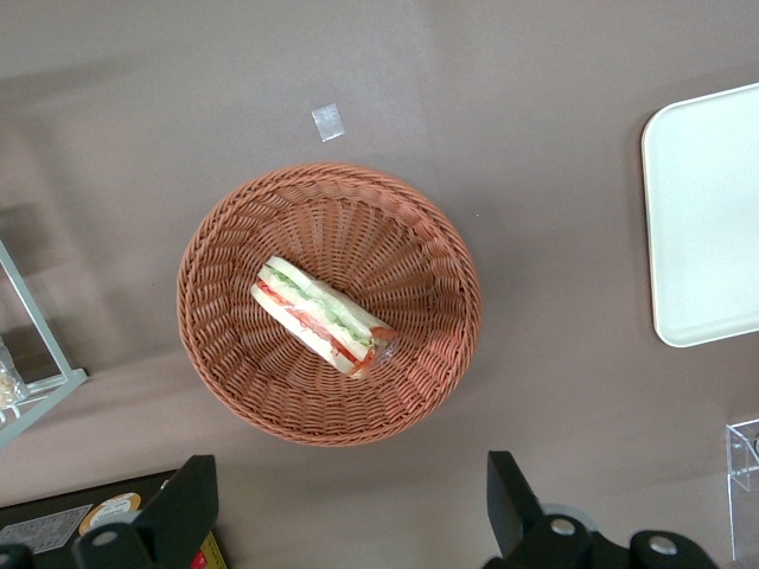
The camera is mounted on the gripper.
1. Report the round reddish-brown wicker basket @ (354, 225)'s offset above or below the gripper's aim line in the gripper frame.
2.6 inches up
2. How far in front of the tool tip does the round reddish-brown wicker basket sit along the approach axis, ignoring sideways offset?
12.6 inches
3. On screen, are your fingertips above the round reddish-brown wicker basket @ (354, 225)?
no
